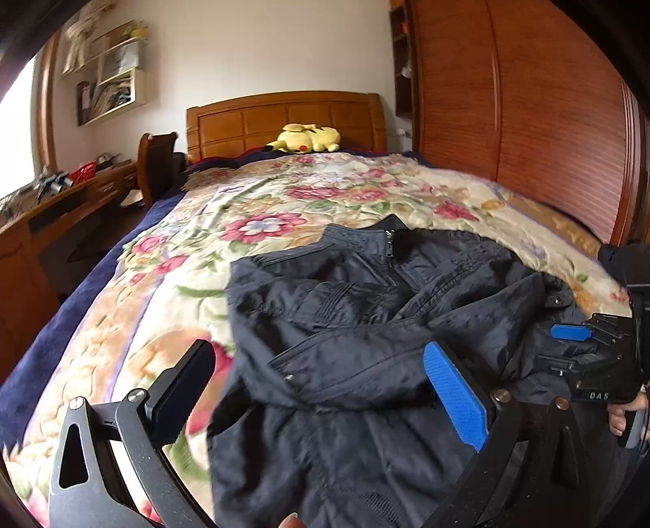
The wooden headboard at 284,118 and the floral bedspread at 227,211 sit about 1132 mm from each other.
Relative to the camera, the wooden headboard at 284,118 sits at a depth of 1444 mm.
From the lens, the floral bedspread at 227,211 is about 702 mm away.
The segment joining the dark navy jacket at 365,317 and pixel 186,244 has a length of 457 mm.
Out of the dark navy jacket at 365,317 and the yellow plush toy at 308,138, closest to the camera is the dark navy jacket.
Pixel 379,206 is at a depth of 654 mm.
